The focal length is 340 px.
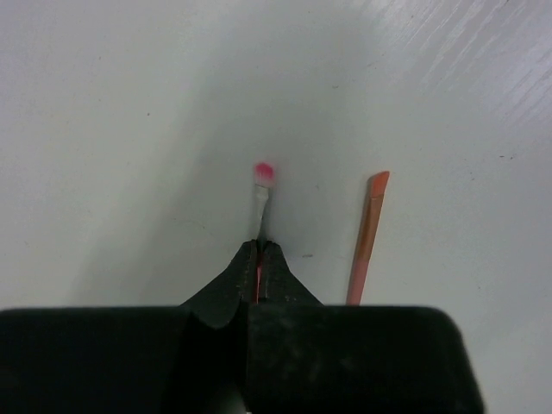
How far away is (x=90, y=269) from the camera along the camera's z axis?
168mm

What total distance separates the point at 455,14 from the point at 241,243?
11.4 centimetres

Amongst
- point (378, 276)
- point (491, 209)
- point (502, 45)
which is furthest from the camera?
point (378, 276)

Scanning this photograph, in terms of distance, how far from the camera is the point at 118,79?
12.4 centimetres

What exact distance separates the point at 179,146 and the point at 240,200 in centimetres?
3.2

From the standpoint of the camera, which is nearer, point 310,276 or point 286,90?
point 286,90

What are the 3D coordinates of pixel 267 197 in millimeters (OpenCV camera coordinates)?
(-5, -4, 138)

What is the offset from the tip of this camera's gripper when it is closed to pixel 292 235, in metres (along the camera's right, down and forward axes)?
(0.013, -0.006, -0.004)

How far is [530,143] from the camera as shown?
0.117 m

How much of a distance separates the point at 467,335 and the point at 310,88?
5.31 inches

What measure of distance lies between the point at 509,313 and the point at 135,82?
0.184m

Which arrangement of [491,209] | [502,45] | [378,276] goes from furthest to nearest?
[378,276] > [491,209] > [502,45]

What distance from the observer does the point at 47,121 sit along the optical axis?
13.5cm

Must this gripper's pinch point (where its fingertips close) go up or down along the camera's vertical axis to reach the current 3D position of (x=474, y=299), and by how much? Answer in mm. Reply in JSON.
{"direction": "down", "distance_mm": 22}

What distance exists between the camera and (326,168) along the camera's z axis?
130mm

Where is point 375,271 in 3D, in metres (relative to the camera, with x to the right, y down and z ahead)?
(0.042, 0.028, 0.148)

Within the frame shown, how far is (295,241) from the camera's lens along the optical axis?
146 mm

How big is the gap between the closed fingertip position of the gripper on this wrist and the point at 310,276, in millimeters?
25

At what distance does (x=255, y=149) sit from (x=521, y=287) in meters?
0.127

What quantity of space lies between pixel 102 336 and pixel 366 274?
0.131 metres

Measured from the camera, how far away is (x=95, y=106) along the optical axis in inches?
5.12

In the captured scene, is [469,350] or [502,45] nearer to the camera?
[502,45]

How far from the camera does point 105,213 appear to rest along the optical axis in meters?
0.152

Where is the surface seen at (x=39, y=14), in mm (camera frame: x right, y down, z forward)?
(-84, -68, 117)

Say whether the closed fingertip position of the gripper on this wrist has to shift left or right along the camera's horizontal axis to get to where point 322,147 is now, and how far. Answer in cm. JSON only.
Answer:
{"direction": "right", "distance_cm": 2.3}

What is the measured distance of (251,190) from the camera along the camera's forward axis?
138 mm
